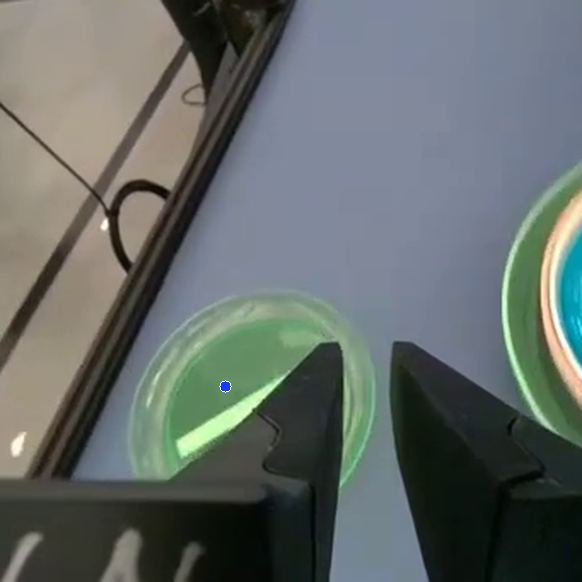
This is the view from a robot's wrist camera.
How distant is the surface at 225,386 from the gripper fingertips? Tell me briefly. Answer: The separation between the fingertips and the surface at 225,386 measures 27.0 cm.
